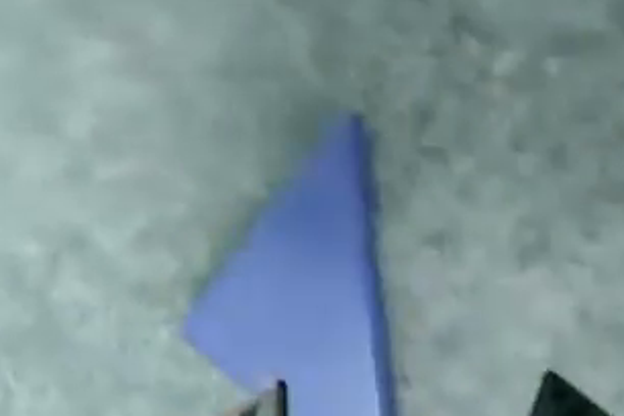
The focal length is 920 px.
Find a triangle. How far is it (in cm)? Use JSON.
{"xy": [310, 306], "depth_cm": 15.3}
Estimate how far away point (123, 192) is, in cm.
16.0
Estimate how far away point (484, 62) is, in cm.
14.4
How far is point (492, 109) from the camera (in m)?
0.146
